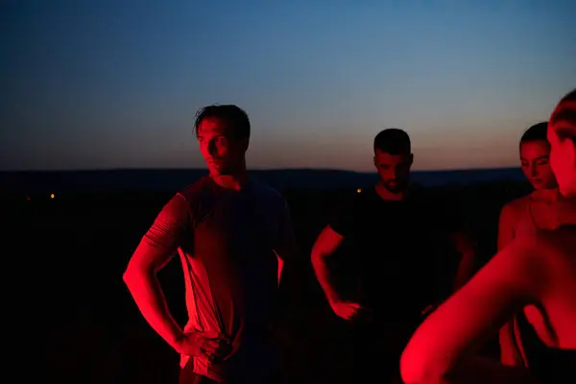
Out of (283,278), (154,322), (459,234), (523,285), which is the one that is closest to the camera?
(523,285)

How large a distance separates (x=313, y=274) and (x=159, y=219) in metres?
13.7

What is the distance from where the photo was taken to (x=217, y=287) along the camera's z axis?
300 centimetres

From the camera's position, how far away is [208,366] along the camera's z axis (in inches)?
117

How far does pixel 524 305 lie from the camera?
4.18 ft

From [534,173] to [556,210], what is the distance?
264 centimetres

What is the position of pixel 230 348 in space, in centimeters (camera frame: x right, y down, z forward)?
(-26, 70, 301)

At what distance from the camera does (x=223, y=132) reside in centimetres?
309

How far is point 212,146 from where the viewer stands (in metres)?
3.10

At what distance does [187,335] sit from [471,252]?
212cm

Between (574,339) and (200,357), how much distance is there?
2001mm

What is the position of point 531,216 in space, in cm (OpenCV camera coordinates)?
(134, 13, 368)

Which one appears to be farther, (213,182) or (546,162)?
(546,162)

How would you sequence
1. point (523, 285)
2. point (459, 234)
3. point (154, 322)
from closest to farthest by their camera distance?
point (523, 285), point (154, 322), point (459, 234)

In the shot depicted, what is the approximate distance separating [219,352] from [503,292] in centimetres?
191

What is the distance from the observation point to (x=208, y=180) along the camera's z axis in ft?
10.3

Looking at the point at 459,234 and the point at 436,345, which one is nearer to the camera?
the point at 436,345

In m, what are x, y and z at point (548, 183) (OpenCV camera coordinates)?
(1.49, -0.05, 3.81)

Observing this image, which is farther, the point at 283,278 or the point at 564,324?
the point at 283,278

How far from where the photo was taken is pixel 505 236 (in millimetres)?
3920

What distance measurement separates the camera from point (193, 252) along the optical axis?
3014 millimetres

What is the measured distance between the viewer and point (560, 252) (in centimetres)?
126

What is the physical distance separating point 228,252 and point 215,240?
81 millimetres
